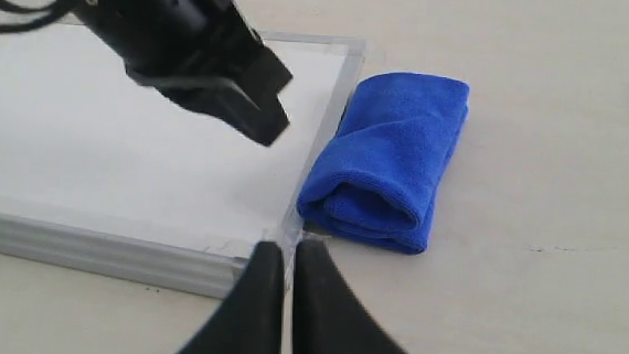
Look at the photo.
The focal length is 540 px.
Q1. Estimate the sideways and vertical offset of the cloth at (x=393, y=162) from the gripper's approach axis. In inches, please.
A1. Right by 2.1 inches; down by 1.5 inches.

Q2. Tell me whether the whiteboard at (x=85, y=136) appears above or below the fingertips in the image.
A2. Above.

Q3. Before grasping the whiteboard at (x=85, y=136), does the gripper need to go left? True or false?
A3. True.

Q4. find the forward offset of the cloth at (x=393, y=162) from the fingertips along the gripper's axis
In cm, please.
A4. 15.1 centimeters.

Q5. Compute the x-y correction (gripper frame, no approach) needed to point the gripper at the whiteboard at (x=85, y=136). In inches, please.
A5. Left by 5.2 inches; down by 2.1 inches.

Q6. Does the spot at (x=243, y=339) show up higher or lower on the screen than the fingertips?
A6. Lower.

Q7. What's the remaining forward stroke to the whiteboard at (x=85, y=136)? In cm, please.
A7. 23.6 centimeters.

